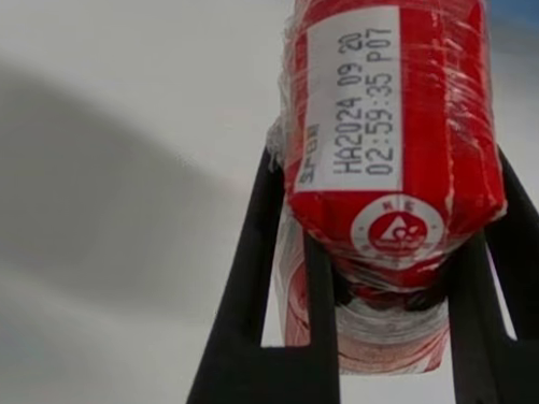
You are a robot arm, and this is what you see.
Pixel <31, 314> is 0.0 centimetres above the tabletop.
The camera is 24.2 centimetres above the tabletop.
